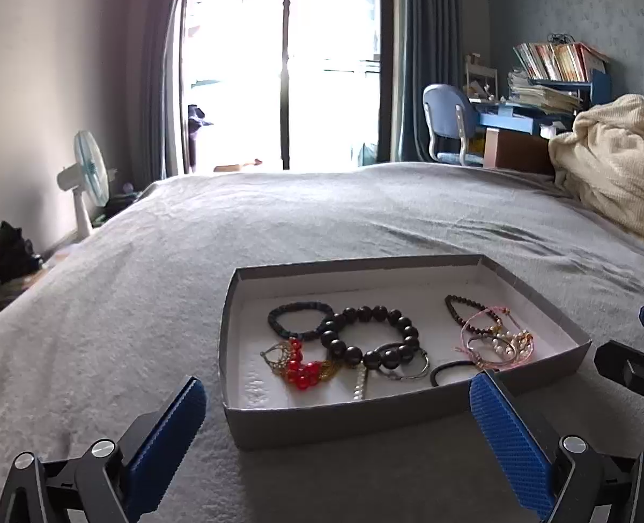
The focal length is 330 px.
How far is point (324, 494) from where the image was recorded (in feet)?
0.473

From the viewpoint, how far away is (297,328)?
0.292 meters

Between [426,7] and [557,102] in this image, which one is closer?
[557,102]

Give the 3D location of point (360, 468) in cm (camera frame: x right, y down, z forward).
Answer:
(2.1, 11.7, 16.1)

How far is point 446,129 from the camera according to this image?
141.3 cm

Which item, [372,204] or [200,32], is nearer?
[372,204]

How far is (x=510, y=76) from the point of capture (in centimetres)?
164.5

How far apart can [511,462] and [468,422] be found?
0.459ft

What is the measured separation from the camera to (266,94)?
254.0 centimetres

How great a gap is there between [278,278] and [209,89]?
2843mm

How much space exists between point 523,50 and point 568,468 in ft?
7.357

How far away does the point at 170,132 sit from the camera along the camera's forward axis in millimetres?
2170

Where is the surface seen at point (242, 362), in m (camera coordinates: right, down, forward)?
(-0.063, 0.078, 0.244)

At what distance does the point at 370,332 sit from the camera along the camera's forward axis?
0.943 feet

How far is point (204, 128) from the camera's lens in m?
2.645

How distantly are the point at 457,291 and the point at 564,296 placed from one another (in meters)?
0.154

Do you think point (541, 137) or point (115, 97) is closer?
point (541, 137)

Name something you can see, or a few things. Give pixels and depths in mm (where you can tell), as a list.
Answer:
- large dark bead bracelet (371, 338)
- small dark bracelet (296, 320)
- fan (87, 172): 1298 mm
- shallow grey box (339, 422): 171 mm
- black hair tie (451, 374)
- chair (451, 124): 1359 mm
